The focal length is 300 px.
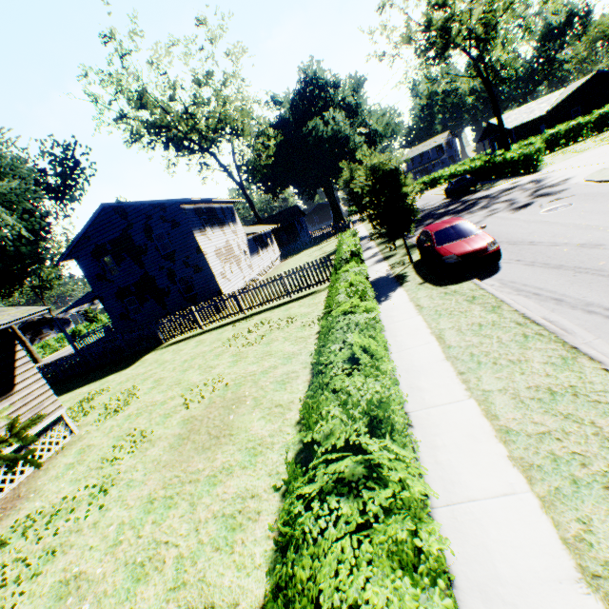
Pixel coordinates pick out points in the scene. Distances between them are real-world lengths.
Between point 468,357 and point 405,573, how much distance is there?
17.2ft

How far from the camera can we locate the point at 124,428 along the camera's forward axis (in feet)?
32.6

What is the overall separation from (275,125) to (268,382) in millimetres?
58055

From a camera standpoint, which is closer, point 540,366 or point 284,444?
point 540,366

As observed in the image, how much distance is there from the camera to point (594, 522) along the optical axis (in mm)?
3006

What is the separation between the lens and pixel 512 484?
143 inches

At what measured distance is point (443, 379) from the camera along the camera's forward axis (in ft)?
19.3

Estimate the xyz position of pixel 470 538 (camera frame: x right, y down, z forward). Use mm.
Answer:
(1799, 2531, 3299)

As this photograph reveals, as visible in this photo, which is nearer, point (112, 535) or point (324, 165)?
point (112, 535)

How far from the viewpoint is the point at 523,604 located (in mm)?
2684

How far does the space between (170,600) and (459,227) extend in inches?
495

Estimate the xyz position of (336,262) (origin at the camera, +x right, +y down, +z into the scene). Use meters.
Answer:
(1.40, -1.86, 13.40)

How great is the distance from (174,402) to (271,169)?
47.6 meters

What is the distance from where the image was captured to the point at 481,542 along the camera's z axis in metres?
3.22

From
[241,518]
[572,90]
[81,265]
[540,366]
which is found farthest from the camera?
[572,90]

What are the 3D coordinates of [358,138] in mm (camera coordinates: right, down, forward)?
(8872, -27402, 50250)

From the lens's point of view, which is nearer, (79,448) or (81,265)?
(79,448)

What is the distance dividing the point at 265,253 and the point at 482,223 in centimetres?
2378

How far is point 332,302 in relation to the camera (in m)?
7.73

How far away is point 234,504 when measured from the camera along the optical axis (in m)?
5.15

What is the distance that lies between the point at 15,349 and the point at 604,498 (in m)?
14.6

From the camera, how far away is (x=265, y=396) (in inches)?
324

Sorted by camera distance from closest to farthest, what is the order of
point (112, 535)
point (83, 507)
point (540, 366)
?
point (540, 366)
point (112, 535)
point (83, 507)
